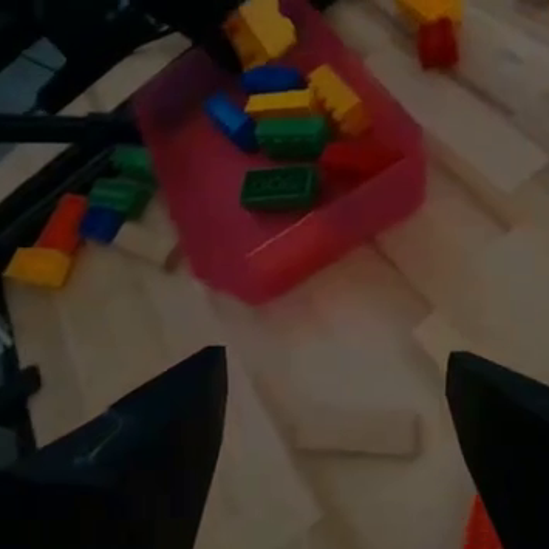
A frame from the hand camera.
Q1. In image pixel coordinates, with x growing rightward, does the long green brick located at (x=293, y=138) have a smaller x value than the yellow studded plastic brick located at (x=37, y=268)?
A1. no

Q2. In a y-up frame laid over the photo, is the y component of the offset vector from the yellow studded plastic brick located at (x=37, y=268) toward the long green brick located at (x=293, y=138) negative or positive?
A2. positive

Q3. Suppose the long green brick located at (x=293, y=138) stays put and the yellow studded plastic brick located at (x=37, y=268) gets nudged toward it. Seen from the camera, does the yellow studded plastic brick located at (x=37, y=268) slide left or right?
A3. right

